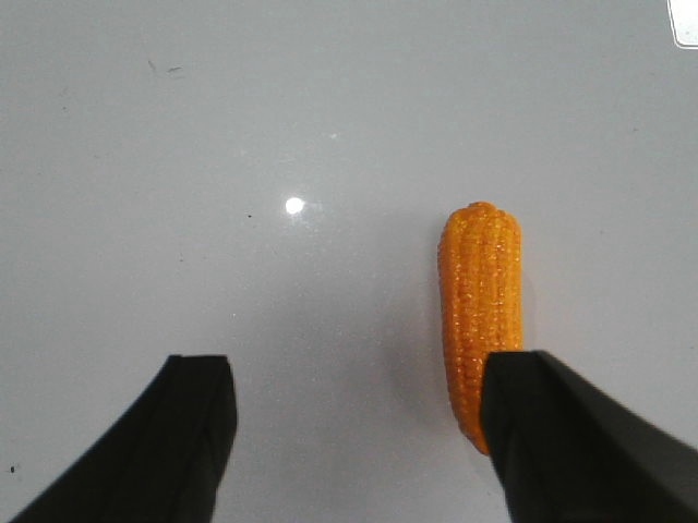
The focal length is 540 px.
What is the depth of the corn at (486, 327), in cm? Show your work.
True span ≈ 4.0 cm
Edge pixels: (443, 329), (522, 327)
Span in the image = √((522 - 443)² + (329 - 327)²) = 79 px
Depth = focal length · true span / span in the image = 540 · 4.0 / 79 = 27.3 cm
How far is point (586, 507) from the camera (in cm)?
7.5
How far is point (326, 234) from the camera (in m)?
0.360
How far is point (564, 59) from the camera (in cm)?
40.2
